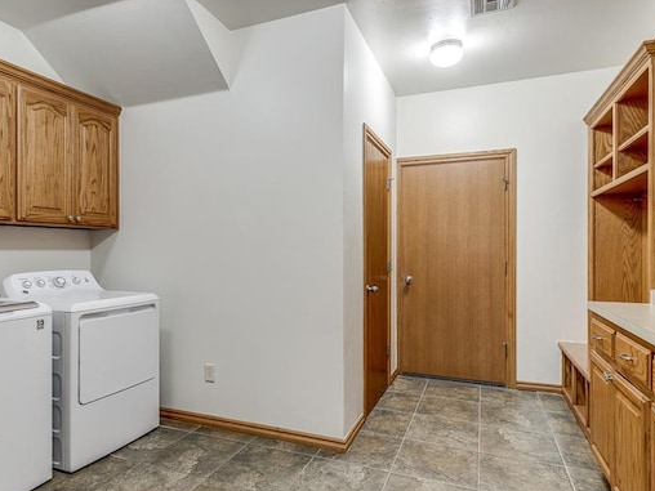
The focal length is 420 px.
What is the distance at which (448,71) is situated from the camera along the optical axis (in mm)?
3457

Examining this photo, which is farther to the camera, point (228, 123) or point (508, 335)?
point (508, 335)

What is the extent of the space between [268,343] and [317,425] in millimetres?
572

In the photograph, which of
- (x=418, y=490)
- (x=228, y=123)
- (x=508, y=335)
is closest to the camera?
(x=418, y=490)

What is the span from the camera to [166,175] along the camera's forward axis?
295 cm

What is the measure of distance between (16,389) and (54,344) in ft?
1.04

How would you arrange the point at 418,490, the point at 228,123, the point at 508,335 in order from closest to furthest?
1. the point at 418,490
2. the point at 228,123
3. the point at 508,335

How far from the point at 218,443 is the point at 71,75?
2.71 m

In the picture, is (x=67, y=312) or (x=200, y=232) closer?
(x=67, y=312)

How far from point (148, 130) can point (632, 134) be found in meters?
3.23

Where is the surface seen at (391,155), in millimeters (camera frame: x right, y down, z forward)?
(557, -803, 3775)

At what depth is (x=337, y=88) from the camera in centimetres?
248

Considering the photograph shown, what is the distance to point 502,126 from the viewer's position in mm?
3707

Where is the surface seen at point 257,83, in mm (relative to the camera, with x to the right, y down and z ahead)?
(-458, -1051, 2685)

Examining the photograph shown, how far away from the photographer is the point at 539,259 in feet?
11.9

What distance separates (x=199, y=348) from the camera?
2.87 meters

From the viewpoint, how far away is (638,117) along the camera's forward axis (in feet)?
9.02

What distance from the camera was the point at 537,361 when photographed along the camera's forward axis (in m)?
3.64

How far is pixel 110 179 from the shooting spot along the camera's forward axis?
9.97 ft

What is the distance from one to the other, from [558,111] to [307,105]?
7.46ft

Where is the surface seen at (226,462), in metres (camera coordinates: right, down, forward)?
(-0.57, 1.21, 2.36)

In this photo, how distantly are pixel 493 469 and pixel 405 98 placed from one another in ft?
10.0

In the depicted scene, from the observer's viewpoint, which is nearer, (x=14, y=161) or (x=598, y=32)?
(x=14, y=161)
